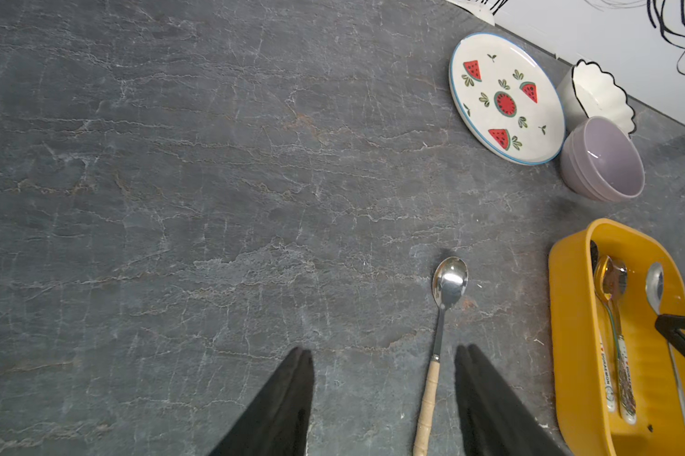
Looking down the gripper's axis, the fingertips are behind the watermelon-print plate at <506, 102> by thirty-nine centimetres.
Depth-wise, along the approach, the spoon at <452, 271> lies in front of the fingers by twenty centimetres.
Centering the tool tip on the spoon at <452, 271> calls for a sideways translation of seven centimetres right.
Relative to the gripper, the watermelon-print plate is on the right.
